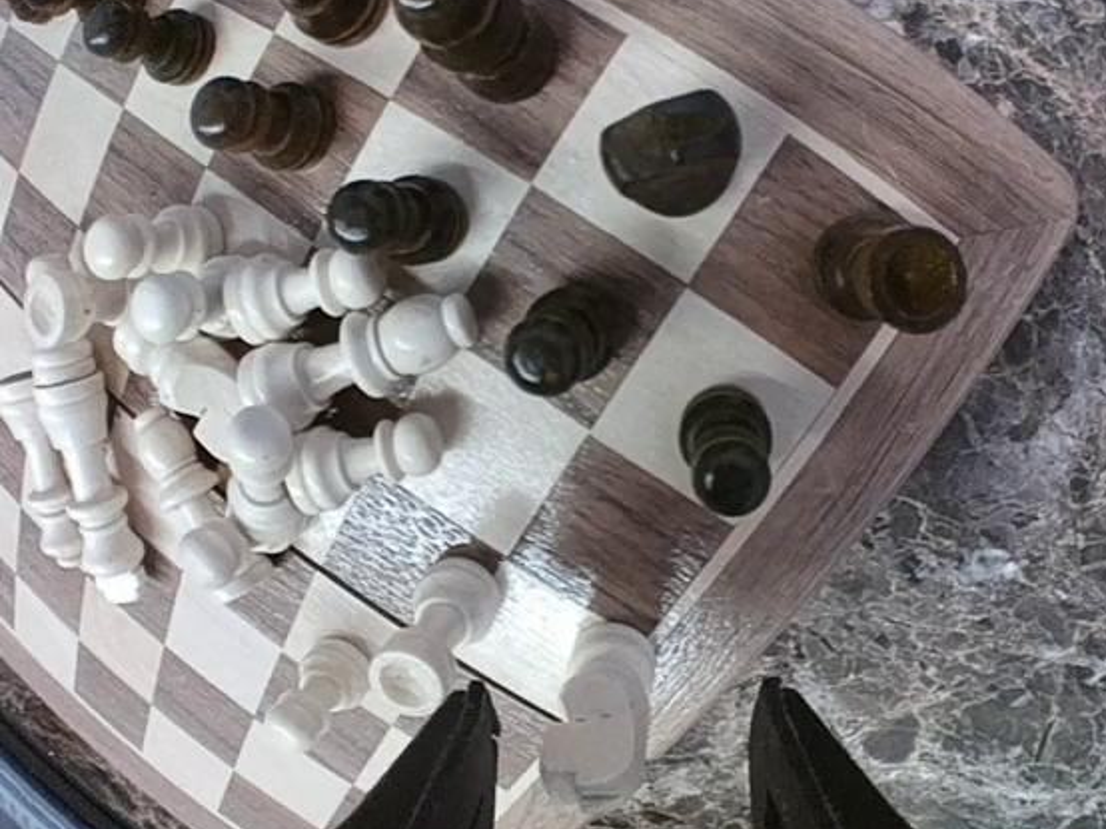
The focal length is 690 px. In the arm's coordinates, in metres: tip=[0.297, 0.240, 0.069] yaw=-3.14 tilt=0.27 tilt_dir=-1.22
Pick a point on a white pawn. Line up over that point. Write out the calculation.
White pawn: at (595, 752)
Going straight down, the gripper lands at: (622, 722)
Offset right in the image ~ -0.003 m
Offset up in the image ~ -0.003 m
Image right, in the arm's axes = (cos(yaw), sin(yaw)) = (cos(-3.14), sin(-3.14)) = (-1.000, -0.002)
Image up, in the arm's axes = (-sin(yaw), cos(yaw)) = (0.002, -1.000)
Move = offset right * image right + offset up * image up = -0.003 * (-1.000, -0.002) + (-0.003) * (0.002, -1.000) = (0.003, 0.003) m
Target = tip + move = (0.297, 0.240) + (0.003, 0.003) = (0.300, 0.243) m
Length of the move = sqrt(0.003**2 + 0.003**2) = 0.004 m
Lined up to begin with (within 0.02 m)? 0.004 < 0.02, so yes
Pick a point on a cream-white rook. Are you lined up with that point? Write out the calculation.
Cream-white rook: at (420, 334)
Going straight down, the gripper lands at: (622, 722)
Offset right in the image ~ -0.033 m
Offset up in the image ~ 0.055 m
Image right, in the arm's axes = (cos(yaw), sin(yaw)) = (cos(-3.14), sin(-3.14)) = (-1.000, -0.002)
Image up, in the arm's axes = (-sin(yaw), cos(yaw)) = (0.002, -1.000)
Move = offset right * image right + offset up * image up = -0.033 * (-1.000, -0.002) + 0.055 * (0.002, -1.000) = (0.033, -0.055) m
Target = tip + move = (0.297, 0.240) + (0.033, -0.055) = (0.330, 0.185) m
Length of the move = sqrt(0.033**2 + (-0.055)**2) = 0.064 m
Lined up (within 0.02 m)? 0.064 >= 0.02, so no
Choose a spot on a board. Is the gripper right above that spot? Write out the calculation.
Board: at (663, 4)
Going straight down, the gripper lands at: (622, 722)
Offset right in the image ~ 0.005 m
Offset up in the image ~ 0.109 m
Image right, in the arm's axes = (cos(yaw), sin(yaw)) = (cos(-3.14), sin(-3.14)) = (-1.000, -0.002)
Image up, in the arm's axes = (-sin(yaw), cos(yaw)) = (0.002, -1.000)
Move = offset right * image right + offset up * image up = 0.005 * (-1.000, -0.002) + 0.109 * (0.002, -1.000) = (-0.005, -0.109) m
Target = tip + move = (0.297, 0.240) + (-0.005, -0.109) = (0.292, 0.131) m
Length of the move = sqrt((-0.005)**2 + (-0.109)**2) = 0.109 m
Lined up (within 0.02 m)? 0.109 >= 0.02, so no
